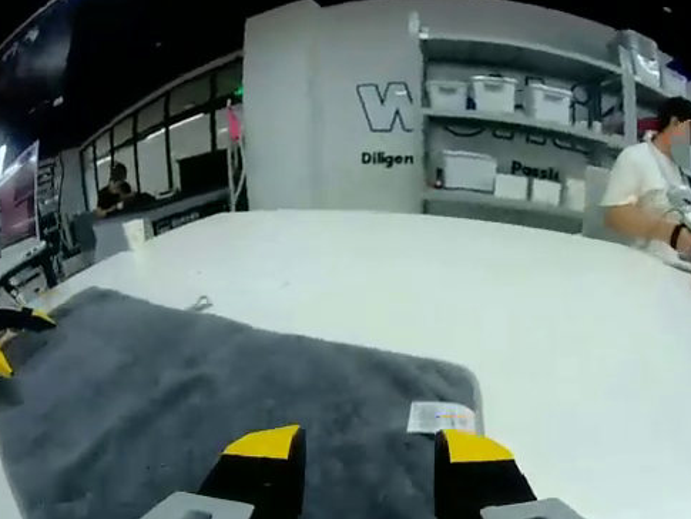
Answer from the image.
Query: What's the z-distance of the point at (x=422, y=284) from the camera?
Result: 1.4 ft
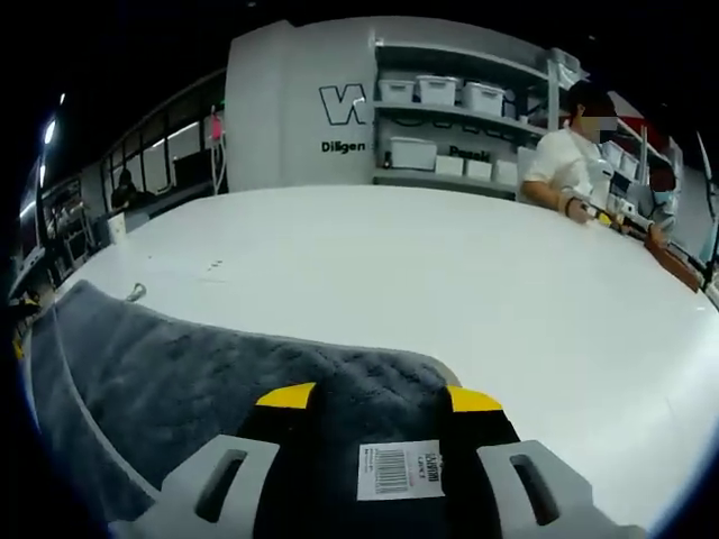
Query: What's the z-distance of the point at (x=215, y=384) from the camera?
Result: 0.4 ft
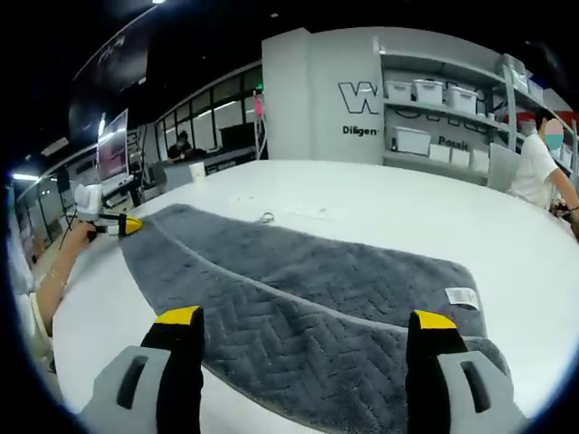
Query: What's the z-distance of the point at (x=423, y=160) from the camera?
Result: 5.2 ft
